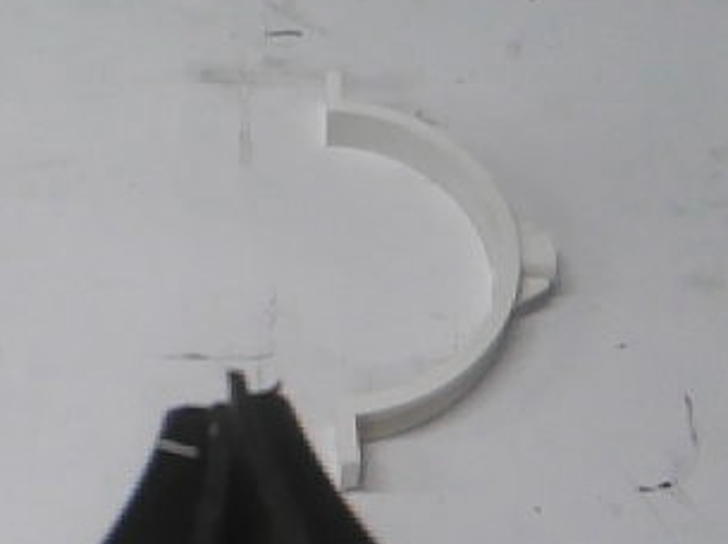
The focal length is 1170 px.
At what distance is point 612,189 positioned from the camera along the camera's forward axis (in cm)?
42.3

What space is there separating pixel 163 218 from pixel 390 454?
114 mm

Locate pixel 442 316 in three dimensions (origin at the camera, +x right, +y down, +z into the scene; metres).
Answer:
(0.025, 0.014, 0.393)

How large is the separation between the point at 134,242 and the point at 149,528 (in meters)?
0.32

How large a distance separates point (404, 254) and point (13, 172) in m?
0.14

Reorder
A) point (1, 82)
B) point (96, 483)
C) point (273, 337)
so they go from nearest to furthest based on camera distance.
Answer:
point (96, 483) → point (273, 337) → point (1, 82)

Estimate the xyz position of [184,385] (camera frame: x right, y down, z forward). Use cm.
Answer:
(-5.7, 3.6, 37.4)

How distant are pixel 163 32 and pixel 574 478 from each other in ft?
0.74

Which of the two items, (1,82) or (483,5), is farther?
(483,5)

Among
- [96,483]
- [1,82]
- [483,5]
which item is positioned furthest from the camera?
[483,5]

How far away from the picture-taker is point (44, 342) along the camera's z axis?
14.87 inches

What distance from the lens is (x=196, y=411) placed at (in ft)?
0.36

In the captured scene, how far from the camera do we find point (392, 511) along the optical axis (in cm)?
35.8

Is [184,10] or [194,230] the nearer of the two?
[194,230]

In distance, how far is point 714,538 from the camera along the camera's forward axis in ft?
1.18

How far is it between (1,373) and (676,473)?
20.8 cm

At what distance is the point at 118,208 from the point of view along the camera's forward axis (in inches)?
16.02

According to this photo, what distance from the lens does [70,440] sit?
0.36 metres

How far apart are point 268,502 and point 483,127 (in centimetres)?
35.3

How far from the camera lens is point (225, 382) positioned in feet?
1.23

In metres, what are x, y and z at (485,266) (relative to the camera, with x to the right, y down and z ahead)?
(0.040, -0.002, 0.404)

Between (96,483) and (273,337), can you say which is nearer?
(96,483)

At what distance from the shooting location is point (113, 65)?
1.449 feet
